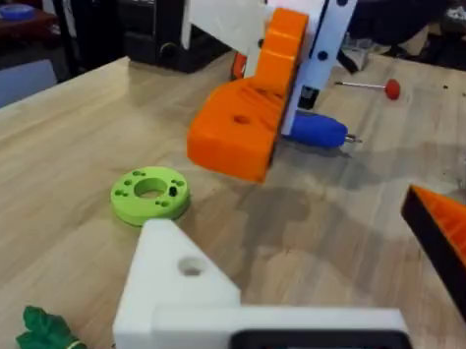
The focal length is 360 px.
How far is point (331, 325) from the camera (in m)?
0.098
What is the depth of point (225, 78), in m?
0.731
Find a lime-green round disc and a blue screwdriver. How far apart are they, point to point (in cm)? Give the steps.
Lime-green round disc: pixel (140, 205), depth ~ 38.8 cm
Blue screwdriver: pixel (319, 131), depth ~ 51.1 cm
Difference across the image ~ 24.2 cm
Depth difference = 51.1 - 38.8 = 12.3 cm
Total distance = sqrt(difference across the image**2 + depth difference**2) = sqrt(24.2**2 + 12.3**2) = 27.1 cm
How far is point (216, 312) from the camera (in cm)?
10.1
